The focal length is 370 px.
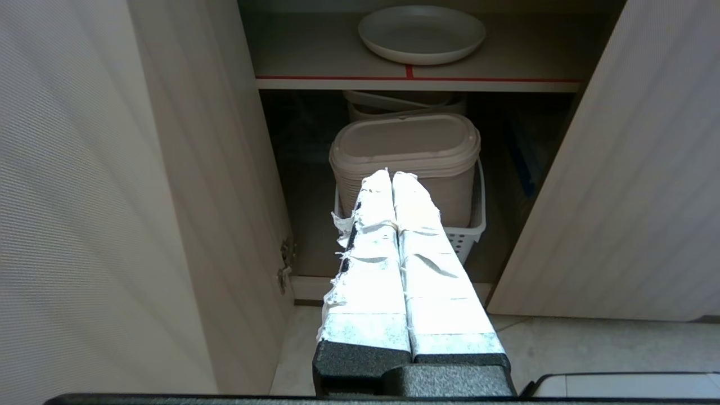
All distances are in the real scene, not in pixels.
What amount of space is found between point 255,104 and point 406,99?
0.301 meters

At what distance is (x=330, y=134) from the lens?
3.583ft

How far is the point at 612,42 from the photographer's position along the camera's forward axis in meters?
0.347

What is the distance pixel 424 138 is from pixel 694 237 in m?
0.430

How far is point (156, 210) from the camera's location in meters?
0.315

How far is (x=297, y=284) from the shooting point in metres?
0.749

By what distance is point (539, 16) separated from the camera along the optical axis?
651mm

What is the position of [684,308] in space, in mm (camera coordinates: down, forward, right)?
(195, 681, 609)

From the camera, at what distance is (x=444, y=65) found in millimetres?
543

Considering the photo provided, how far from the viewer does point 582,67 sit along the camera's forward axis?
0.519 metres

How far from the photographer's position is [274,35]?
0.639m

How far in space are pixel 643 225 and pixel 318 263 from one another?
22.56 inches

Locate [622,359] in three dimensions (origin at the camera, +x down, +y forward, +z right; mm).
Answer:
(306, 718, 518)

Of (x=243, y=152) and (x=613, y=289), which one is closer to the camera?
(x=243, y=152)

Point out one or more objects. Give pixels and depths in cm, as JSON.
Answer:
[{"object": "red-edged shelf", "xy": [314, 53], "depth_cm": 58.5}, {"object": "lidded container", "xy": [405, 152], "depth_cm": 56.4}, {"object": "dish", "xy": [421, 34], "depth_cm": 61.7}, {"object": "white basket", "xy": [469, 230], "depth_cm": 60.9}]

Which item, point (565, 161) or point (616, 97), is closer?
point (616, 97)

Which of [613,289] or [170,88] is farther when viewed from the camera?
[613,289]

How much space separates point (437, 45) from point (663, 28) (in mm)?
308
